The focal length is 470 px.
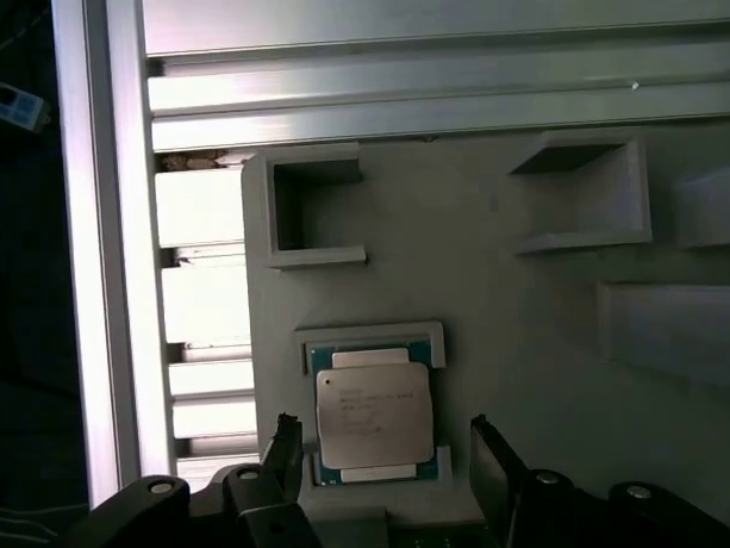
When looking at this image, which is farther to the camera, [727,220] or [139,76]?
[139,76]

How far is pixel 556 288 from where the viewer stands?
19.0 centimetres

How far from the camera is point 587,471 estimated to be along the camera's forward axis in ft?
0.625

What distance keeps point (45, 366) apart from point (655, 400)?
1156 mm

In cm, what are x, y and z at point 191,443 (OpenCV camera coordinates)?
(-7.3, 7.2, 19.7)

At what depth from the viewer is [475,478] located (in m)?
0.134

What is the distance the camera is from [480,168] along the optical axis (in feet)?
0.625

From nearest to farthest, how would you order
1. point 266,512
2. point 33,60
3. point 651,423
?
point 266,512
point 651,423
point 33,60

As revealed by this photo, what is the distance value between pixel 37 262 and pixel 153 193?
1.013 meters

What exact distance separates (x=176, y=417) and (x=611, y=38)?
0.242m

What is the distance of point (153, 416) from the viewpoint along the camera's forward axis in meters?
0.194

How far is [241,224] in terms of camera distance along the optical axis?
0.195 meters

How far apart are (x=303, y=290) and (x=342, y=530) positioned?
0.311 ft

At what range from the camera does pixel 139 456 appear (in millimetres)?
195

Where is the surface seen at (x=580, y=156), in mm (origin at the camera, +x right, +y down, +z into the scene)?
(77, -42, 168)

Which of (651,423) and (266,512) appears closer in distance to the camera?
(266,512)

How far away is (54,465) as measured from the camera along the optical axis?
1.012 metres
